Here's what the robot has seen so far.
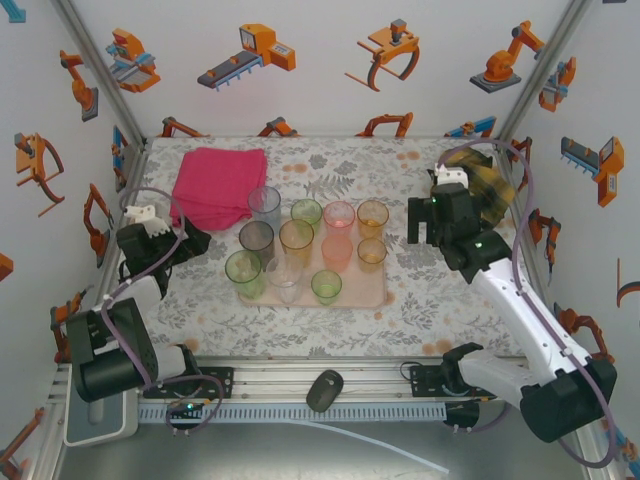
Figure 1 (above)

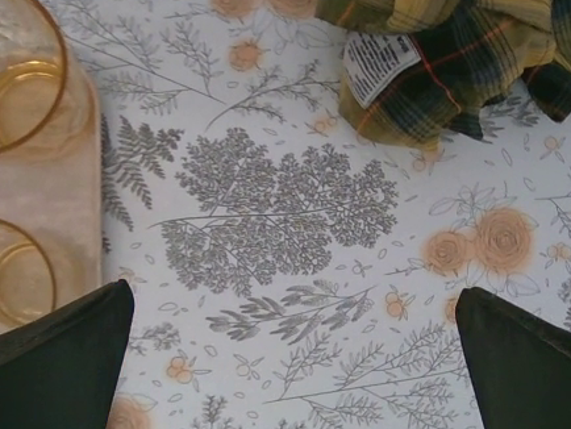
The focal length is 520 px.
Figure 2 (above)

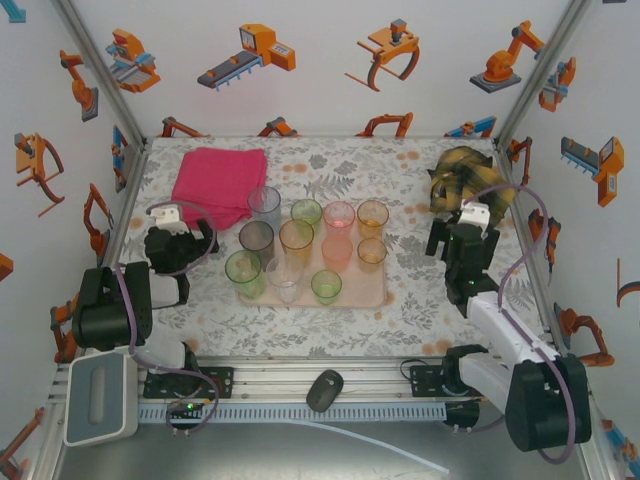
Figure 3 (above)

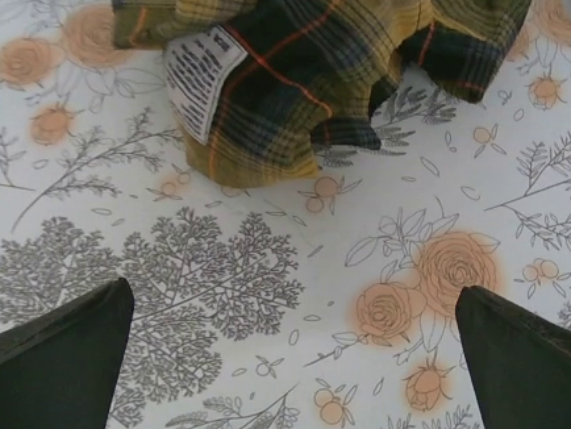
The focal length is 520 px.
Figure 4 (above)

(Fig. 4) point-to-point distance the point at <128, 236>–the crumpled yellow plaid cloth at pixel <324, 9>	0.134 m
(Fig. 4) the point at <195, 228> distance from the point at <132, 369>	0.070 m
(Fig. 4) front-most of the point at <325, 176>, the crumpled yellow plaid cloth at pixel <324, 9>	the crumpled yellow plaid cloth at pixel <324, 9>
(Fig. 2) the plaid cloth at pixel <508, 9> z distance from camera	0.287 m
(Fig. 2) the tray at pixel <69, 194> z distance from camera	0.322 m
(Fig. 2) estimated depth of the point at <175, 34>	0.338 m
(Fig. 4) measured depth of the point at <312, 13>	0.210 m
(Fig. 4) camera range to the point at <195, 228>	0.250 m
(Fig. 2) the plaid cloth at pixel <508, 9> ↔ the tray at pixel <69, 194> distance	0.279 m
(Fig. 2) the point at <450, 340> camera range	0.343 m
